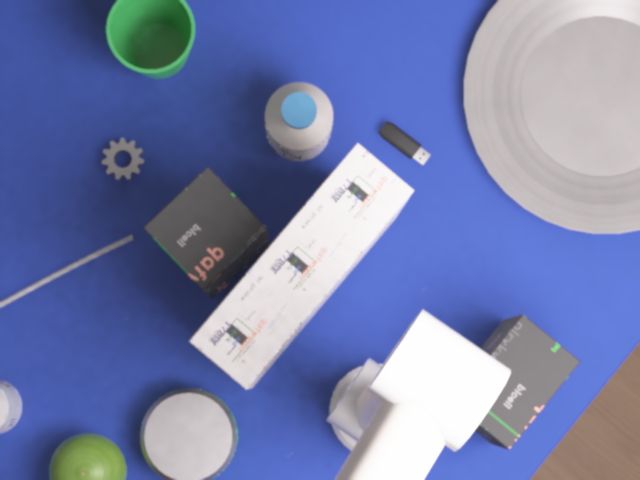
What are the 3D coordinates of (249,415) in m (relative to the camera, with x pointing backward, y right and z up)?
(-1.815, -0.063, -0.157)

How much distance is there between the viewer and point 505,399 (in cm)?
166.6

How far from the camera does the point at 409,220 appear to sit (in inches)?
72.02

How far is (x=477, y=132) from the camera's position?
1.81 m

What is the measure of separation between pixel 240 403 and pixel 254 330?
0.28 meters

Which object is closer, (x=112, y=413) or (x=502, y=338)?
(x=502, y=338)

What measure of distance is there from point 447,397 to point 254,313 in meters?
0.30

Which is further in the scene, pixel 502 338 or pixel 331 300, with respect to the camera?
pixel 331 300

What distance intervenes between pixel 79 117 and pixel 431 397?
65.9 centimetres

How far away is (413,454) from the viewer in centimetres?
128.5

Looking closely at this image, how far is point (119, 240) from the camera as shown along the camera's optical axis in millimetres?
1821

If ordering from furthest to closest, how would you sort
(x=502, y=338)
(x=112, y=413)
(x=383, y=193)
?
1. (x=112, y=413)
2. (x=502, y=338)
3. (x=383, y=193)

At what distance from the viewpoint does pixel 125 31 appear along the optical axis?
5.876 ft

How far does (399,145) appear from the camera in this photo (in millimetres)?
1824

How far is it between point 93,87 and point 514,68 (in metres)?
0.38

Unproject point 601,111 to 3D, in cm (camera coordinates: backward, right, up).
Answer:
(-183.5, 25.5, 11.6)

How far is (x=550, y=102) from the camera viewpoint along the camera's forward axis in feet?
6.02

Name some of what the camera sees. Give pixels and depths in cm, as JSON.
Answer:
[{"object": "cup", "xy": [151, 35], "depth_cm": 183.3}, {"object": "bottle", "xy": [298, 121], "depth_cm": 170.3}]
